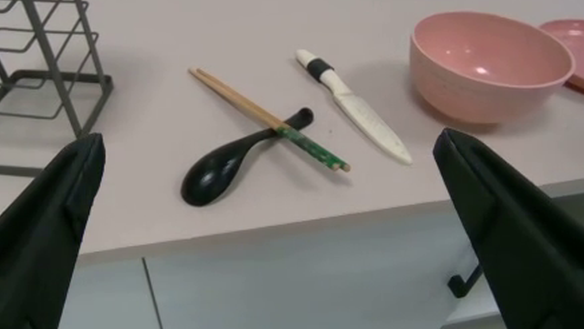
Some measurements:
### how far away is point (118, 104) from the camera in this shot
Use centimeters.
Depth: 45.3 centimeters.

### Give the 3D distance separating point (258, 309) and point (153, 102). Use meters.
I'd say 0.252 meters.

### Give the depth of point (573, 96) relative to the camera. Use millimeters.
About 526 millimeters.

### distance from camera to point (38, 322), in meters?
Point (38, 322) sits about 0.079 meters away.

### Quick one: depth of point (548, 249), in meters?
Looks like 0.089 meters.

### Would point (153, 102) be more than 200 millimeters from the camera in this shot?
Yes

